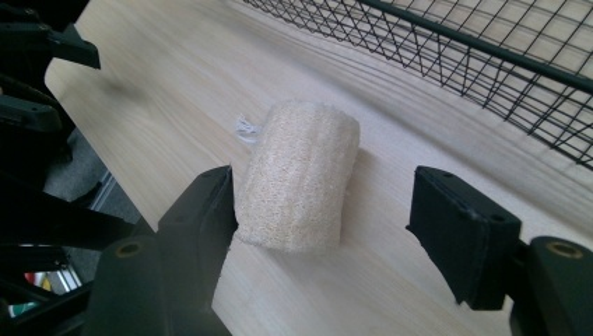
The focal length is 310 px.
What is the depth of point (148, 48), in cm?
32.4
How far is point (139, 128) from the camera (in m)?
0.302
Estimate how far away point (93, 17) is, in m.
0.389
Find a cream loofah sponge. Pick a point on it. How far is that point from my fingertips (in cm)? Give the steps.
Where the fingertips would meet: at (320, 185), depth ≈ 11.2 cm
Cream loofah sponge: at (288, 200), depth ≈ 14.9 cm
Forward = object depth − fingertip depth = 14.9 − 11.2 = 3.7 cm
Right of the fingertips ≈ -1.2 cm
Down from the fingertips ≈ 1.0 cm
Straight-line distance = √(forward² + right² + down²) = √(3.7² + (-1.2)² + 1.0²) = 4.0 cm
